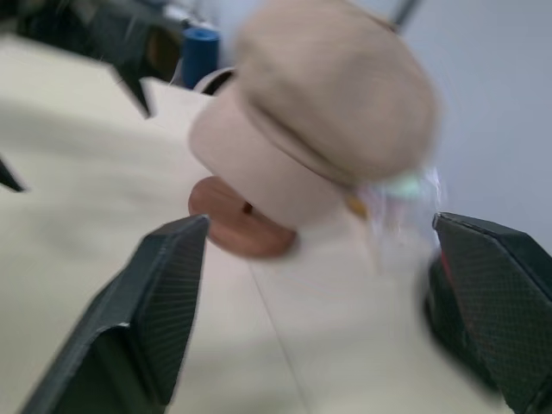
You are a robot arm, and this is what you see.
The spot at pixel (185,330) from the spot at pixel (303,178), distance (cm)?
23.9 cm
Could you estimate how far the spot at pixel (303,178) is from the camera (cm)?
30.7 cm
Which of the spot at pixel (281,343) and the spot at pixel (536,269) is the camera farther from?
the spot at pixel (281,343)
